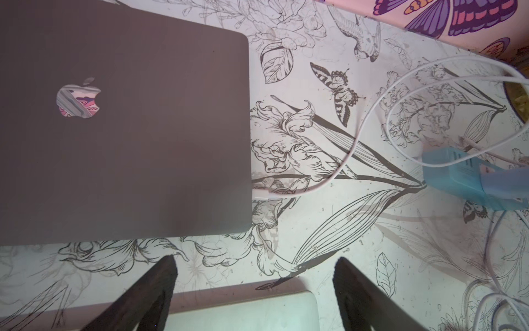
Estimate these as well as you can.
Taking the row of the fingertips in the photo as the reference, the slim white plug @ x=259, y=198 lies above it.
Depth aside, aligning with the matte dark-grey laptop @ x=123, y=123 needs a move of 11.8 cm left and 4.2 cm up.
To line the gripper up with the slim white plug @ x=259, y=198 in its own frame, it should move 0.2 cm right and 3.0 cm down.
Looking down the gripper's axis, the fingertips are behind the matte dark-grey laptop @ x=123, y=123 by 10.0 cm.
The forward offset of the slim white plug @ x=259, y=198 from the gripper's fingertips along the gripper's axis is 9.4 cm.
